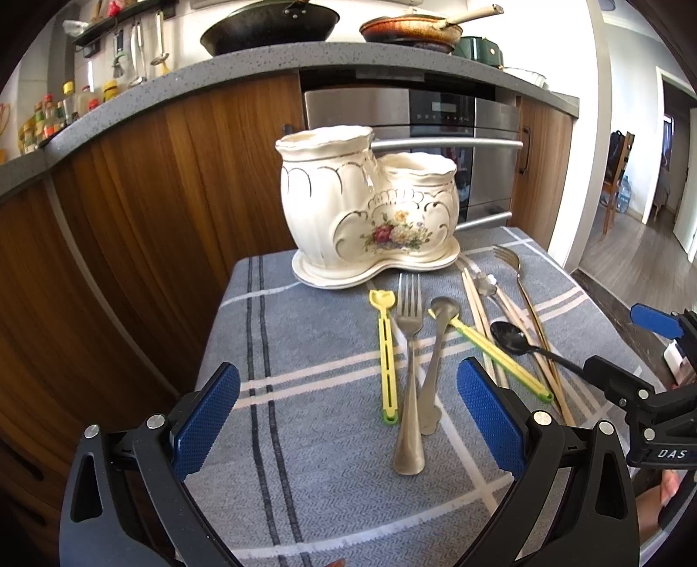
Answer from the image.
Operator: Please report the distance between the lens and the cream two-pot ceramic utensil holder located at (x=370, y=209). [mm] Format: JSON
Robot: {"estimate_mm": 216}
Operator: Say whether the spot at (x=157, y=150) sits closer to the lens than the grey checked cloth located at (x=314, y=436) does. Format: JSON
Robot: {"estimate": false}
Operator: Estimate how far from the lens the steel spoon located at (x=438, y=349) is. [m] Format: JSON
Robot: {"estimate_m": 0.209}
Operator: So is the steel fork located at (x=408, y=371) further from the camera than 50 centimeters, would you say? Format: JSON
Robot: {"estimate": false}
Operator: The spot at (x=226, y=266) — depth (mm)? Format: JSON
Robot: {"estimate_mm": 459}
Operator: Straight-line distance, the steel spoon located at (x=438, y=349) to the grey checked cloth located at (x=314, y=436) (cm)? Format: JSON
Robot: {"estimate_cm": 11.9}
